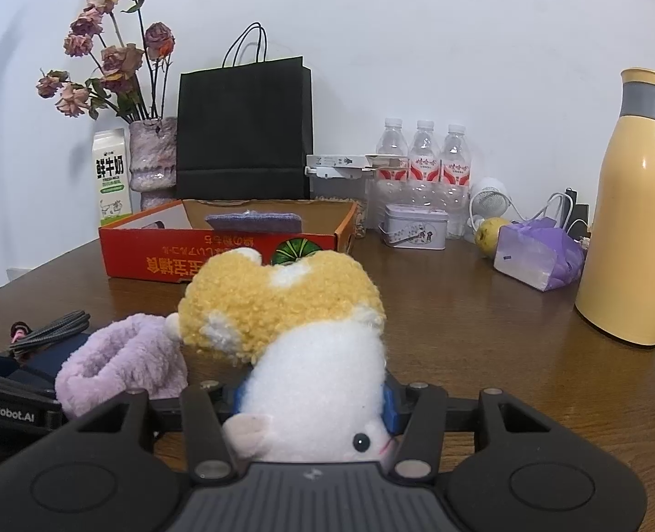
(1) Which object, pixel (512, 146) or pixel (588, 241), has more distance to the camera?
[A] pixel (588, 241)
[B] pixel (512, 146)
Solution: [B] pixel (512, 146)
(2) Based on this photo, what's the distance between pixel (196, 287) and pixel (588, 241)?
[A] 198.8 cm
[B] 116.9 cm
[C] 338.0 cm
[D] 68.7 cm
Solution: [D] 68.7 cm
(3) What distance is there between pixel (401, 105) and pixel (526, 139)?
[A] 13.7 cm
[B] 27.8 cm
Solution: [B] 27.8 cm
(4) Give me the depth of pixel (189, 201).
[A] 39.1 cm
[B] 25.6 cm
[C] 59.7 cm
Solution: [C] 59.7 cm
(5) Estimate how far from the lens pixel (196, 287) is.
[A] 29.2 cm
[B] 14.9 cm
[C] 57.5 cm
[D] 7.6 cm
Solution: [B] 14.9 cm
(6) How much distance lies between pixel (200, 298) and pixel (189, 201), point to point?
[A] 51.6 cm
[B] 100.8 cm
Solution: [A] 51.6 cm
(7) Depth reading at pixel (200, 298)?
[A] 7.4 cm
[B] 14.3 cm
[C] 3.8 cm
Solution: [B] 14.3 cm
